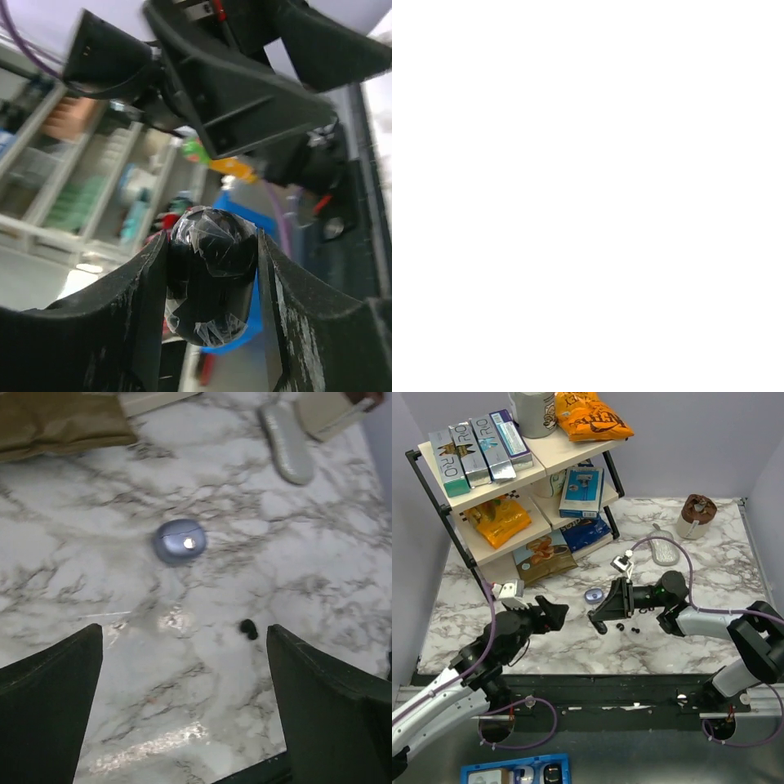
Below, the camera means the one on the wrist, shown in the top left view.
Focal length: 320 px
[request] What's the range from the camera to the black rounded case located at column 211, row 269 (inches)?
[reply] Roughly 5.0 inches.
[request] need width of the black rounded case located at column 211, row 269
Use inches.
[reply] Roughly 1.0 inches.
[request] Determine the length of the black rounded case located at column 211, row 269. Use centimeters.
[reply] Roughly 5.9 centimeters.
